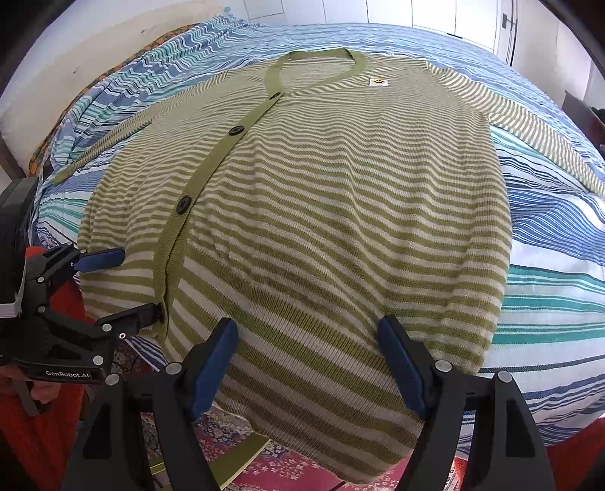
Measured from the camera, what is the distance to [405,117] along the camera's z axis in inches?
6.35

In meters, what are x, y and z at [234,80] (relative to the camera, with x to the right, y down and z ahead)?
(-0.129, -0.327, 0.321)

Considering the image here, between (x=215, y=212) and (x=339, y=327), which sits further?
(x=215, y=212)

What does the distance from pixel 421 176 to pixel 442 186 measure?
0.015 metres

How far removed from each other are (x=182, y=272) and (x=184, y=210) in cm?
4.4

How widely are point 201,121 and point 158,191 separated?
0.430 ft

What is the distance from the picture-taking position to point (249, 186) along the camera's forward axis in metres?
0.131

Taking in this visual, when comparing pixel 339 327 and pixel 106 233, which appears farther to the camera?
pixel 106 233

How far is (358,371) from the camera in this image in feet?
0.293

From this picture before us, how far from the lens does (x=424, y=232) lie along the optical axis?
0.351 feet

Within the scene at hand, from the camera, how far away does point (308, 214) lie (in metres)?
0.117

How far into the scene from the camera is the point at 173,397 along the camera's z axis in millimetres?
55

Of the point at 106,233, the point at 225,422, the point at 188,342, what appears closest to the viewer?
the point at 188,342

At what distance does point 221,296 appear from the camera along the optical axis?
0.375 ft

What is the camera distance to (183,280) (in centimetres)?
12.3

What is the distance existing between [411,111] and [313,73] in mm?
194

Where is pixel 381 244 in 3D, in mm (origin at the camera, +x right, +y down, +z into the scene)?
(37, -6, 109)
